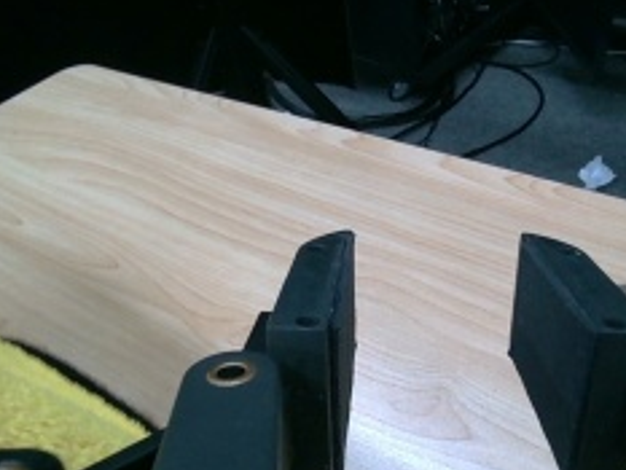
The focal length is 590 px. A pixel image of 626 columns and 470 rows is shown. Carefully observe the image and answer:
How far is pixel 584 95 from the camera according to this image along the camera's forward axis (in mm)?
1516

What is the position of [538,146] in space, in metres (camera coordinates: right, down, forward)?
(0.554, -0.219, 1.383)

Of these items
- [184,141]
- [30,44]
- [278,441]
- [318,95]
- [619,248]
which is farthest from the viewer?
[318,95]

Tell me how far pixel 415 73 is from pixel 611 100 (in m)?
0.525

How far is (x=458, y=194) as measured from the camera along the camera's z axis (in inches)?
13.73

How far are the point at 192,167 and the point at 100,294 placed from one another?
11.9 cm

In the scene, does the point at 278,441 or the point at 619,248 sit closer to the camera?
the point at 278,441

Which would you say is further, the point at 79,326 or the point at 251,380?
the point at 79,326

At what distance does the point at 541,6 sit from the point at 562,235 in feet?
5.341

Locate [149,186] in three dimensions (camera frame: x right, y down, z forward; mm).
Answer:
(-110, -33, 419)

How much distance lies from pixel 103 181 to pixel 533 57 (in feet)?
5.207

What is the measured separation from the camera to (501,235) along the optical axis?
1.036ft

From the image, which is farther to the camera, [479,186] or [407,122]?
[407,122]

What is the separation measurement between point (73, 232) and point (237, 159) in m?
0.115

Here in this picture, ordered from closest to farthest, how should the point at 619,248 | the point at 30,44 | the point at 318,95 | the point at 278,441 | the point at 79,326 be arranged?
the point at 278,441 < the point at 619,248 < the point at 79,326 < the point at 30,44 < the point at 318,95

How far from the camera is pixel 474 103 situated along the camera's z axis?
1586mm

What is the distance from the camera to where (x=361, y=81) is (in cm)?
167.6

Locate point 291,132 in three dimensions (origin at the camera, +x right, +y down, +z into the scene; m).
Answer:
(-0.014, -0.074, 0.436)

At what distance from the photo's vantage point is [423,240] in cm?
32.5

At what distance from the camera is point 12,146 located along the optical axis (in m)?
0.500

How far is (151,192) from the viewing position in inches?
16.26

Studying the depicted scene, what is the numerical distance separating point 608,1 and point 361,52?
627mm

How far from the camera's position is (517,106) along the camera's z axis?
5.028ft
